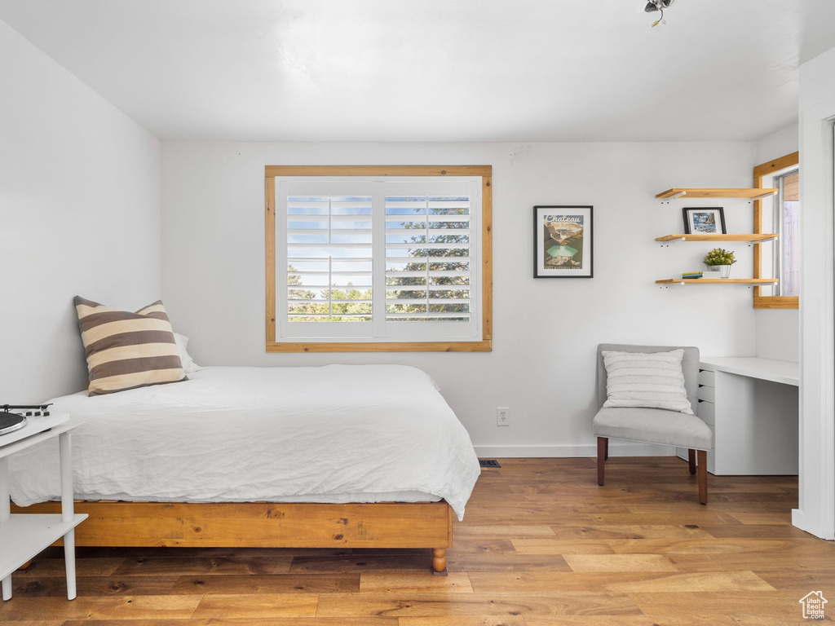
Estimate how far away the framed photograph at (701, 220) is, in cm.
372.3
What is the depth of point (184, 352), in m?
3.16
